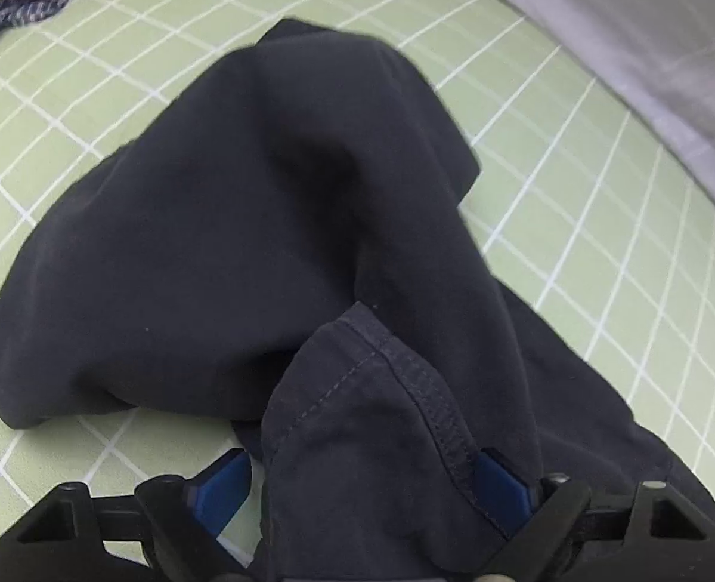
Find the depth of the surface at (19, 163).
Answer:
approx. 18.7 cm
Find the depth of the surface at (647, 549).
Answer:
approx. 5.5 cm
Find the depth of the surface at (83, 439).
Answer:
approx. 15.5 cm
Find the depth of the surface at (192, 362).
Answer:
approx. 13.5 cm
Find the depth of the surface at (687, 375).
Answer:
approx. 23.2 cm
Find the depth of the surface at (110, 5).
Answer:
approx. 23.3 cm
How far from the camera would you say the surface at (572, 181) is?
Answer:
approx. 25.3 cm
